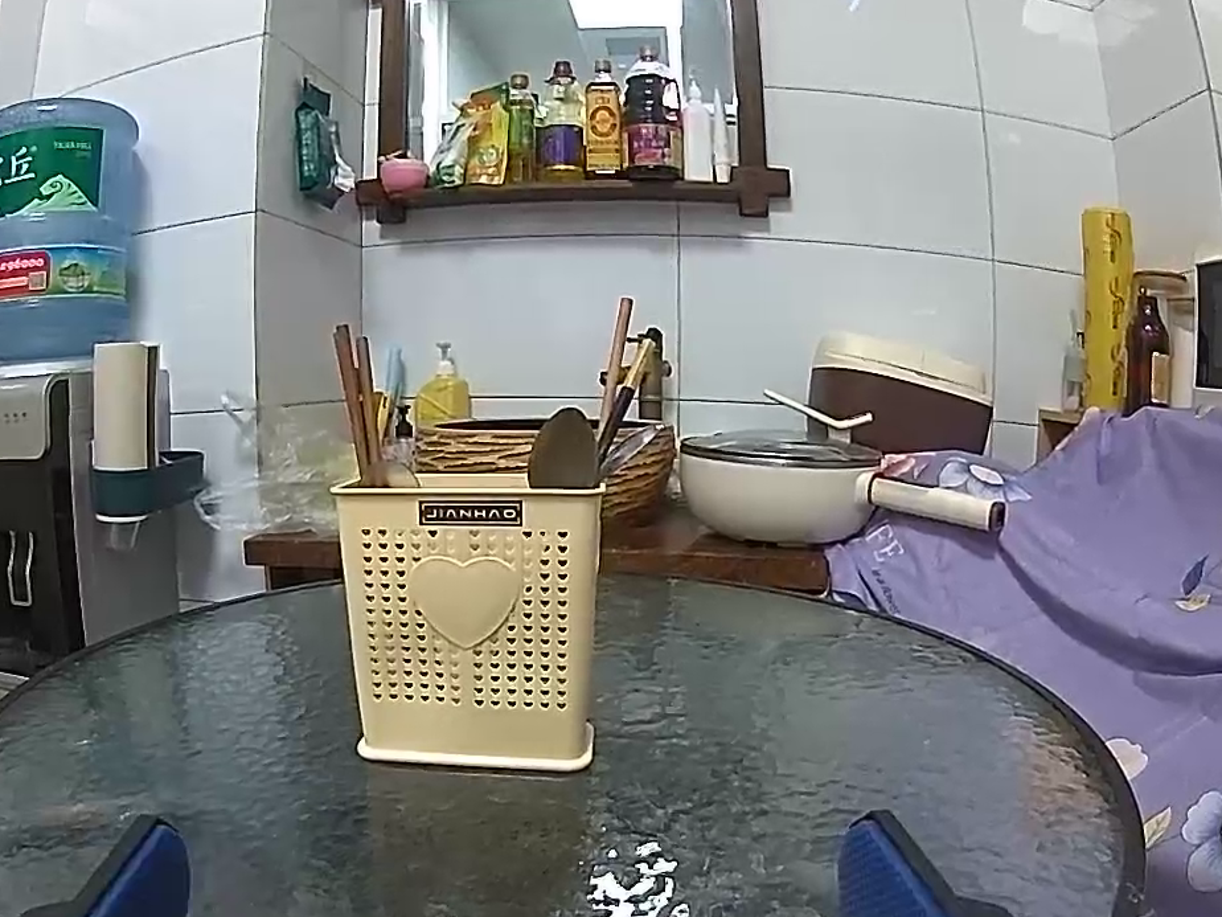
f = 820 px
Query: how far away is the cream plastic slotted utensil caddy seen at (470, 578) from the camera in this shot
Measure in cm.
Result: 42.5 centimeters
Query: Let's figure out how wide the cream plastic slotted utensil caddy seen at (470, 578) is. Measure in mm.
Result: 132 millimeters
